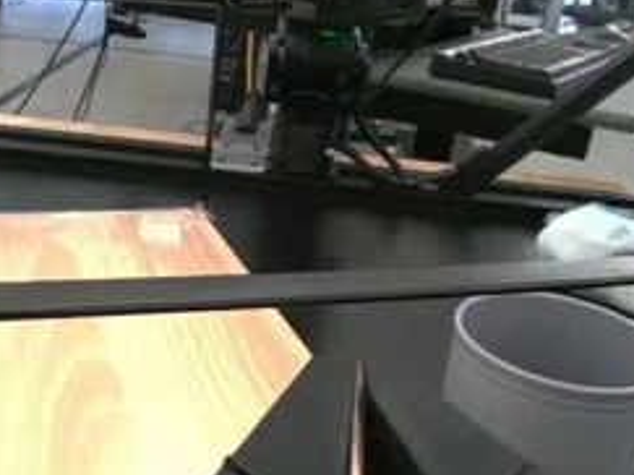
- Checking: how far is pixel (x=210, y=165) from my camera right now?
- ~30.4 inches
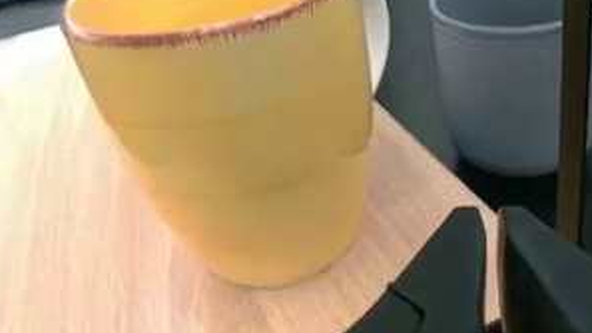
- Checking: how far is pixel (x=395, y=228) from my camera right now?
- ~9.9 inches
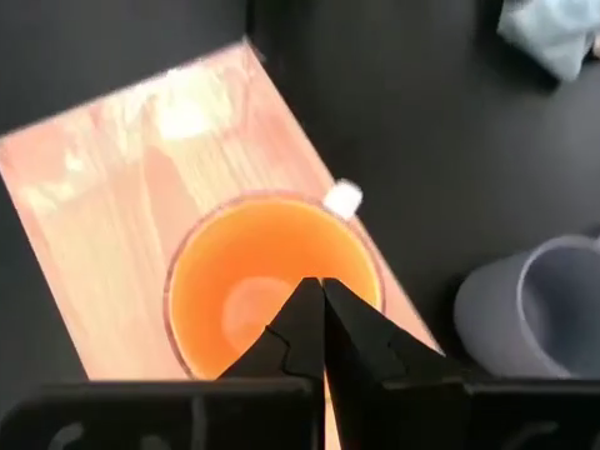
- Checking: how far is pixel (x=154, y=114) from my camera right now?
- ~11.3 inches
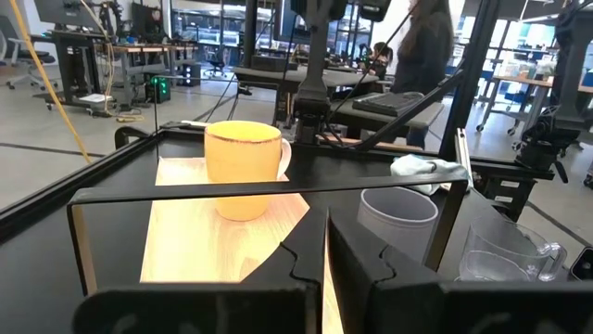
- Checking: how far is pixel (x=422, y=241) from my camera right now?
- ~12.6 inches
